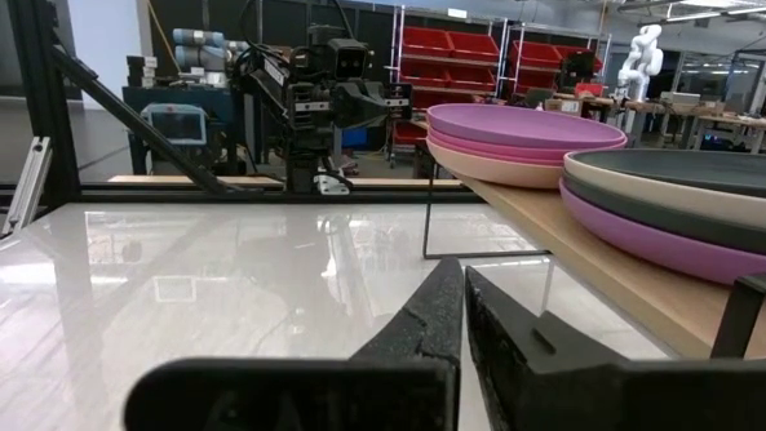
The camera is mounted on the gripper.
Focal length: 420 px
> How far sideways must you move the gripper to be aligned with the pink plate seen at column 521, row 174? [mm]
right: 73 millimeters
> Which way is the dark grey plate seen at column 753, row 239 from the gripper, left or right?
right
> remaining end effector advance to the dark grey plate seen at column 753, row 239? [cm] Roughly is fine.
6 centimeters
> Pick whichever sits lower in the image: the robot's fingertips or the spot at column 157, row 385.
the spot at column 157, row 385
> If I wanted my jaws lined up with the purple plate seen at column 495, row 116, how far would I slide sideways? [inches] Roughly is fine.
right: 3 inches
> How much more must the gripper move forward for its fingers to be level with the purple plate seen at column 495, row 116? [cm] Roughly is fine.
37 centimeters
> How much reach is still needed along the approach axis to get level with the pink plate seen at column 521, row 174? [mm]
221 millimeters
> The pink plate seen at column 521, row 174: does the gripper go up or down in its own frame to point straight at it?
down
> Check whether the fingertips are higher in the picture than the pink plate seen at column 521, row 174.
no
